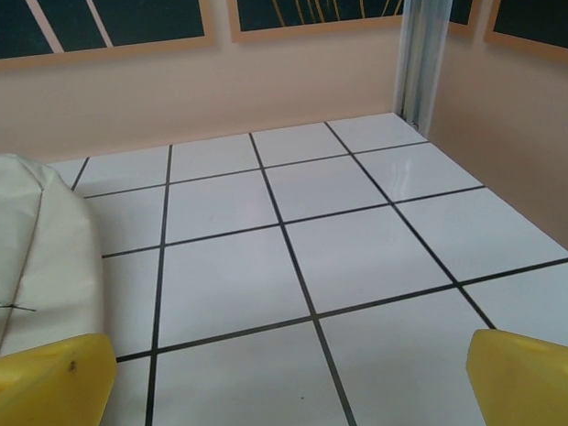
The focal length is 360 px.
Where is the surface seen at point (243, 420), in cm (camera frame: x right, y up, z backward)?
(-2.1, -10.5, -18.0)

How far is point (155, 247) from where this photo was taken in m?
0.294

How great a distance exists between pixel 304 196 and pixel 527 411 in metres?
0.276

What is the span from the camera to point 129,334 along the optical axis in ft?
0.742

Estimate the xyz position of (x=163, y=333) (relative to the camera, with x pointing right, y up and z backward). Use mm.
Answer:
(-76, -76, -225)

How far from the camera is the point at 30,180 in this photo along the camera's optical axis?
28.2 centimetres

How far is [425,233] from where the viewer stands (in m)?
0.287

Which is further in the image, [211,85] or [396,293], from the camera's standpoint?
[211,85]

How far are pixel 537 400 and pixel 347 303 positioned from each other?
0.556 feet

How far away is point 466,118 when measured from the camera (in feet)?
1.396

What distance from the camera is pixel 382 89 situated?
0.511 metres

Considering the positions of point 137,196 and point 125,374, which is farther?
point 137,196

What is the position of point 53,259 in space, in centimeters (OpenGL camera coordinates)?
(-15.3, -3.1, -23.7)

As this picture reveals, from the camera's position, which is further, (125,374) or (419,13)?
(419,13)

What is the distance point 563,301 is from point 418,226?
0.348 ft

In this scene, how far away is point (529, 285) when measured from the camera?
238mm

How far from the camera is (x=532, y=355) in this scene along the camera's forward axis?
0.242ft

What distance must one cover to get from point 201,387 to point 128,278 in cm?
11.0

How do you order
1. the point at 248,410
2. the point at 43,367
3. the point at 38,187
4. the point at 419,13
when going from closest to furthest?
the point at 43,367 → the point at 248,410 → the point at 38,187 → the point at 419,13

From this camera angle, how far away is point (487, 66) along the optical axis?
38.5cm

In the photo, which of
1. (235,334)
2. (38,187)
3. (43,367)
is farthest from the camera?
(38,187)

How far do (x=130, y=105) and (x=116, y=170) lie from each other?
0.318 ft

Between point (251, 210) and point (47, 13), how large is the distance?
1.019 feet
